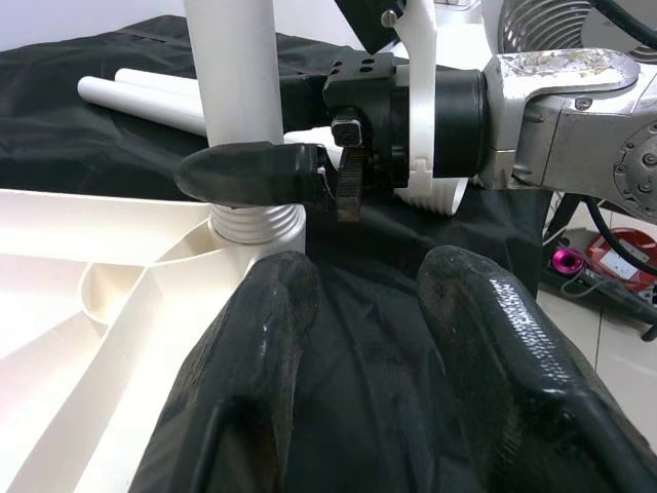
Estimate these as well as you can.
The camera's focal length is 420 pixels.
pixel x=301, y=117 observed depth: 0.20 m.
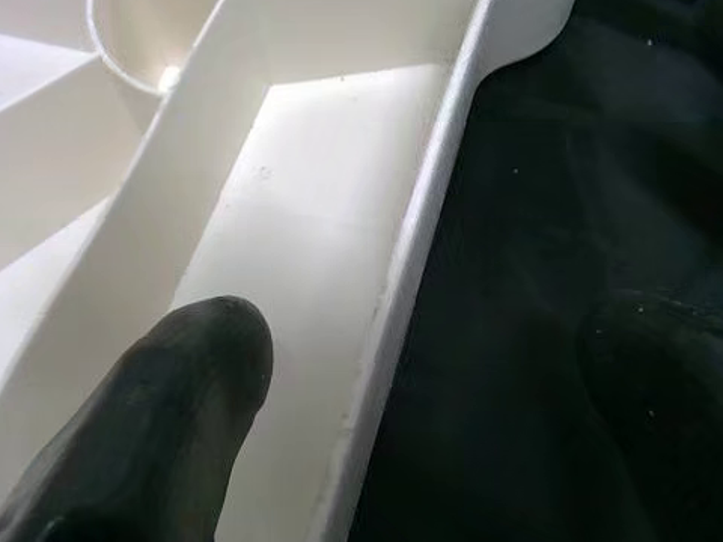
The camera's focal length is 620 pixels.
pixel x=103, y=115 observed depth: 0.15 m.
